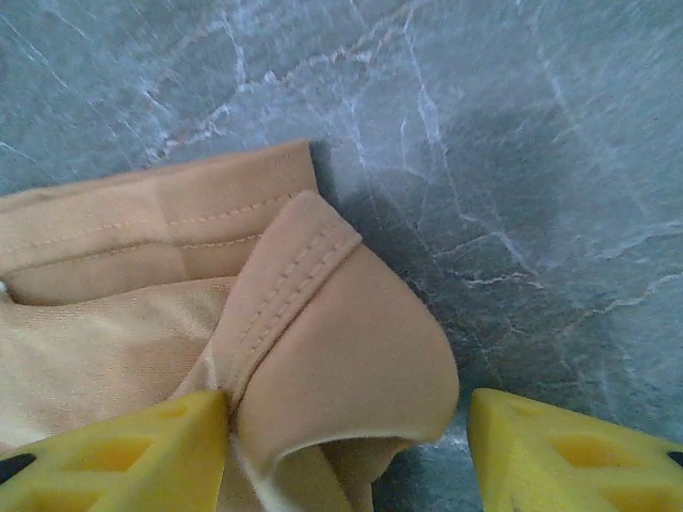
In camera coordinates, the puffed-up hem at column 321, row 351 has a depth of 0.080 m.
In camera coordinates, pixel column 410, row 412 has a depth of 0.079 m.
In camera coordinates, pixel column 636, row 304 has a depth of 0.082 m.
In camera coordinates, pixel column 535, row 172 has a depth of 0.083 m.
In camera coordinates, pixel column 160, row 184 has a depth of 0.102 m.
